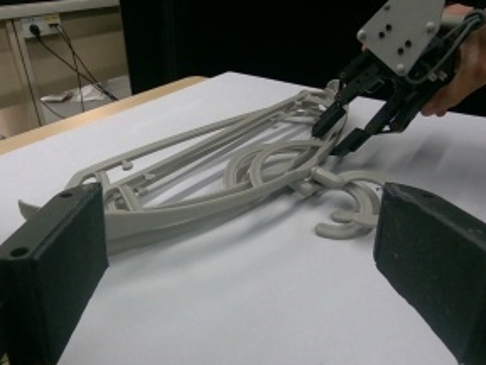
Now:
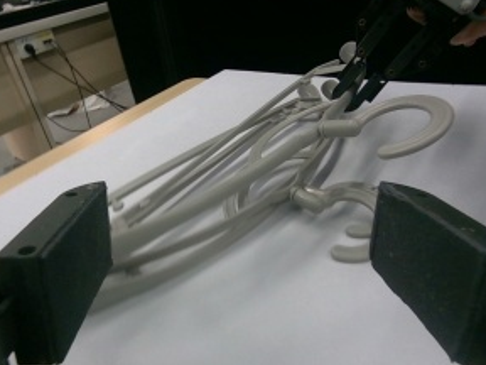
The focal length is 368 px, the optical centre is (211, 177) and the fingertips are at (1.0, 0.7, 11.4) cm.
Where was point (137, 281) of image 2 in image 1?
[137, 236]
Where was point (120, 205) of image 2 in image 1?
[129, 165]
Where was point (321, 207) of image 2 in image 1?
[312, 193]
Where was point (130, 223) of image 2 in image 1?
[135, 188]
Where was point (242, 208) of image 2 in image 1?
[239, 184]
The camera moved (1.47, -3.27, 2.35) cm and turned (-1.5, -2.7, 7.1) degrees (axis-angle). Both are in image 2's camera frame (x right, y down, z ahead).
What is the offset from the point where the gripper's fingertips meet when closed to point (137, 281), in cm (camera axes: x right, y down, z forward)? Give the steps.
Match in image 1: (137, 236)
Lens distortion: small
Without the rotation = (137, 236) rotated by (1.5, 2.7, -7.1) degrees = (162, 233)
Parallax in y = 233 - 281 = -48 px
Pixels from centre = 233 - 177 = 56 px
Depth = (focal length × move down - pixels from centre × move ahead) / parallax = (368 × (-3.27) - 56 × 2.35) / (-48) = (-1203.36 - 131.6) / (-48) = -1334.96 / (-48) = 27.8 cm
Right of the camera = (x - centre x) × depth / focal length = (137 - 211) × 27.8 / 368 = -5.6 cm
Down from the camera = (y - centre y) × depth / focal length = (281 - 177) × 27.8 / 368 = 7.9 cm
Offset = (right, down, depth) - fingertips = (-5.6, 7.9, 27.8) - (1.0, 0.7, 11.4) = (-6.6, 7.2, 16.4) cm
Between the fingers? no
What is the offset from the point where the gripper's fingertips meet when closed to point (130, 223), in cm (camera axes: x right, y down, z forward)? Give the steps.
Match in image 1: (135, 188)
Lens distortion: small
Without the rotation = (135, 188) rotated by (1.5, 2.7, -7.1) degrees = (154, 186)
Parallax in y = 186 - 223 = -37 px
Pixels from centre = 186 - 177 = 9 px
Depth = (focal length × move down - pixels from centre × move ahead) / parallax = (368 × (-3.27) - 9 × 2.35) / (-37) = (-1203.36 - 21.15) / (-37) = -1224.51 / (-37) = 33.1 cm
Right of the camera = (x - centre x) × depth / focal length = (130 - 211) × 33.1 / 368 = -7.3 cm
Down from the camera = (y - centre y) × depth / focal length = (223 - 177) × 33.1 / 368 = 4.1 cm
Offset = (right, down, depth) - fingertips = (-7.3, 4.1, 33.1) - (1.0, 0.7, 11.4) = (-8.3, 3.4, 21.7) cm
Between the fingers? no
